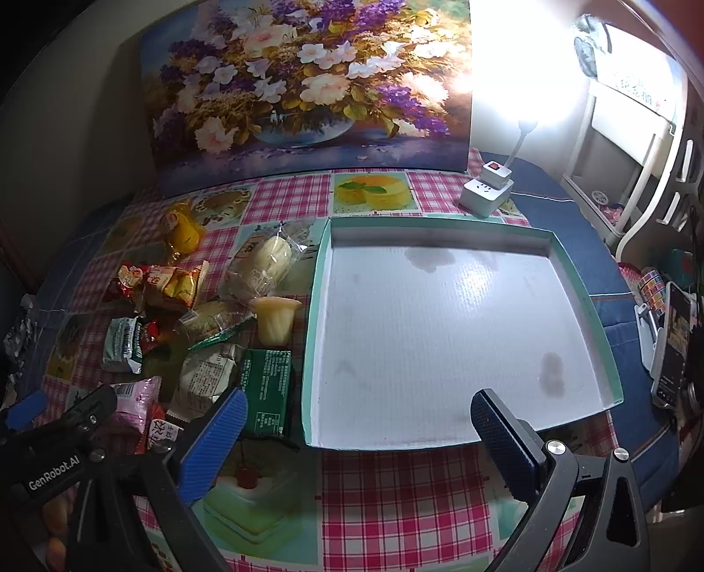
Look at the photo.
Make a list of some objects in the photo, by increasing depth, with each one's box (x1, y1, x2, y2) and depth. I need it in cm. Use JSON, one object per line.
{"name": "dark green snack box", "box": [239, 349, 291, 437], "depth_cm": 19.4}
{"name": "white snack packet", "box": [168, 343, 245, 422], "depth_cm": 20.1}
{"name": "plastic-wrapped bread", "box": [249, 297, 302, 346], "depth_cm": 21.7}
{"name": "plastic-wrapped bread", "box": [225, 225, 306, 304], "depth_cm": 22.5}
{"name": "yellow snack packet", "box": [144, 261, 209, 311], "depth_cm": 24.2}
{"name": "white shallow box", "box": [302, 216, 623, 450], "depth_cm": 24.6}
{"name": "white power adapter", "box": [459, 161, 513, 217], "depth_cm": 32.0}

